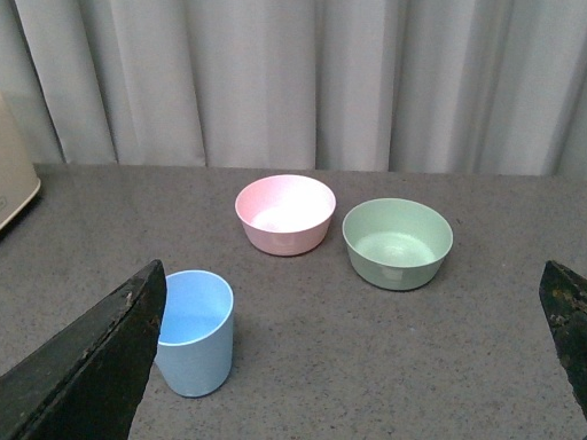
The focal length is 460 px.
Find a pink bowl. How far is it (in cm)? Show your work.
Location: (284, 211)
Endpoints: (237, 214), (331, 214)
Size in pixels = 331 - 237 = 94 px
Actual size ≈ 11.4 cm
Depth = focal length × actual size / size in pixels = 460 × 11.4 / 94 = 55.8 cm
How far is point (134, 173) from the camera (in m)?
0.701
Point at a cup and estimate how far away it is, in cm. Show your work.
Location: (210, 316)
Endpoints: (189, 397), (202, 270)
Size in pixels = √((202 - 189)² + (397 - 270)²) = 128 px
Actual size ≈ 10.3 cm
Depth = focal length × actual size / size in pixels = 460 × 10.3 / 128 = 37.0 cm
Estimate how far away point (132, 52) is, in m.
0.608
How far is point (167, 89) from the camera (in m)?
0.643
